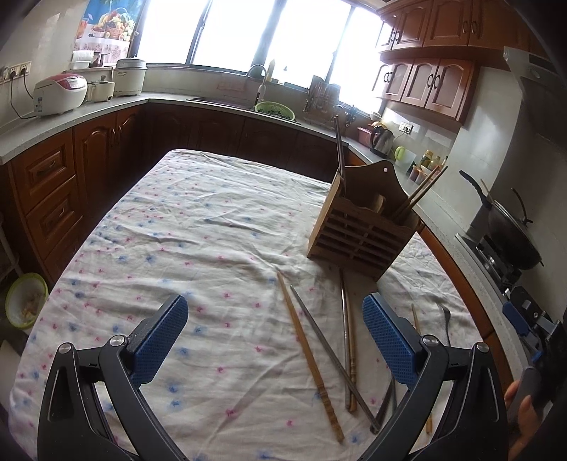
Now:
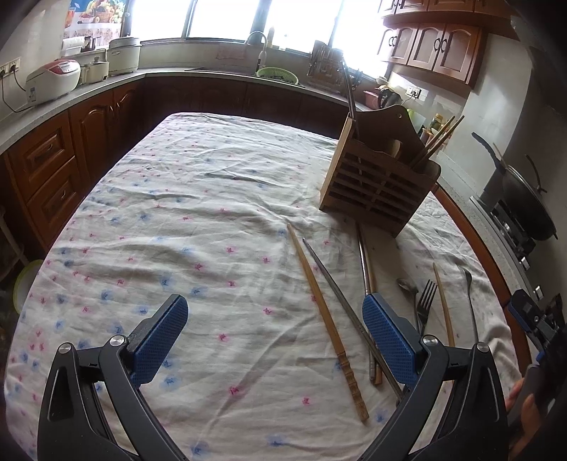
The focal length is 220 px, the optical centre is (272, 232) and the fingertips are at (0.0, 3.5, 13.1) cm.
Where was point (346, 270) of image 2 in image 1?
[327, 314]
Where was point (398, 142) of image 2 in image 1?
[381, 198]
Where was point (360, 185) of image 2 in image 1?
[345, 237]
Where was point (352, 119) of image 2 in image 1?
[340, 177]
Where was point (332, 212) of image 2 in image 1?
[318, 260]
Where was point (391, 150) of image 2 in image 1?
[374, 205]
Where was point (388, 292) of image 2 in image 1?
[365, 333]
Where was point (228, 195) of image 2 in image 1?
[225, 243]
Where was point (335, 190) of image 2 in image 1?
[322, 241]
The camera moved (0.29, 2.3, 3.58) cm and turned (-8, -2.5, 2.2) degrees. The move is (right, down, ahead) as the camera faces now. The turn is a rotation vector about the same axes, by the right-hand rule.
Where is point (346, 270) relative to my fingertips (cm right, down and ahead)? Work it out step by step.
Same point in image 1: (327, 314)
Lens distortion: small
Without the rotation = (327, 314) rotated by (8, 2.5, -2.2) degrees = (337, 279)
Disparity in x = 337 - 346 = -9 px, too small to triangulate
Estimated depth ~ 24.3 cm
Right of the camera ~ 8.5 cm
Down from the camera ~ 4.4 cm
From the fingertips = (right, down, depth) - fingertips = (8.5, 4.4, 24.3) - (0.0, 3.5, 13.1) = (8.5, 0.9, 11.2) cm
Between the fingers? no
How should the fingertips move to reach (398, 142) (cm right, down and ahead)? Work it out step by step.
Same point in image 1: (381, 198)
Lens distortion: too large to triangulate
Estimated depth ~ 23.7 cm
Right of the camera ~ 16.5 cm
Down from the camera ~ -11.9 cm
From the fingertips = (right, down, depth) - fingertips = (16.5, -11.9, 23.7) - (0.0, 3.5, 13.1) = (16.5, -15.4, 10.6) cm
Between the fingers? no
